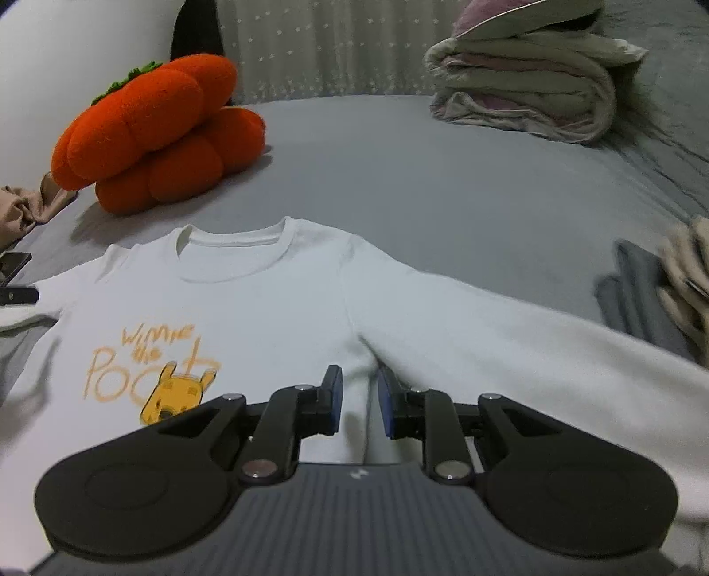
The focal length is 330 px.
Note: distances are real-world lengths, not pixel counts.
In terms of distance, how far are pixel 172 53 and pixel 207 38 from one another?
1.072 ft

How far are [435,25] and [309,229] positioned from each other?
7.513 ft

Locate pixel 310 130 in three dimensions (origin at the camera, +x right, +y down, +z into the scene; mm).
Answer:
(-117, -398, 726)

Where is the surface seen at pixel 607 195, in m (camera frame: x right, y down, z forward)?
(0.396, -0.156, 0.392)

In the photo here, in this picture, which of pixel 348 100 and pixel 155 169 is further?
pixel 348 100

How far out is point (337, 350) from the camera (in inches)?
8.41

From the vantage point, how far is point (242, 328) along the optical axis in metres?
0.239

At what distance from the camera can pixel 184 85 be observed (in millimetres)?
346

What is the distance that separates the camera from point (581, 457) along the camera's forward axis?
51mm

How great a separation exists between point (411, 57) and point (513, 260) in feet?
7.397

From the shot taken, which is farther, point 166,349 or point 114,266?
point 114,266

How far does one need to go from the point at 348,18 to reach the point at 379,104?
1466 millimetres

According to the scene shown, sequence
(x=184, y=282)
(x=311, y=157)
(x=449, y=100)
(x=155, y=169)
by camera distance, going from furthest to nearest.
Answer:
(x=449, y=100) > (x=311, y=157) > (x=155, y=169) > (x=184, y=282)

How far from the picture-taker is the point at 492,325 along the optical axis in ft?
0.682

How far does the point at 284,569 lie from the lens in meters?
0.033

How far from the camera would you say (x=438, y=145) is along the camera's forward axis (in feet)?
1.886

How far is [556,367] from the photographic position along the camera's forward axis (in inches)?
6.74

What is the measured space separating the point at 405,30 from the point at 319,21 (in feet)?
2.037

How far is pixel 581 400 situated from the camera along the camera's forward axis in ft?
0.489

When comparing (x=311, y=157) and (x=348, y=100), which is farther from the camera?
(x=348, y=100)

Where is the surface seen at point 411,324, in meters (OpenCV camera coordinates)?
(0.036, 0.021, 0.219)

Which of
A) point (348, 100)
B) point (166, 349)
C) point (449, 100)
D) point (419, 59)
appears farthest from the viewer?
point (419, 59)

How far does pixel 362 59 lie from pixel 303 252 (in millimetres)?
2289
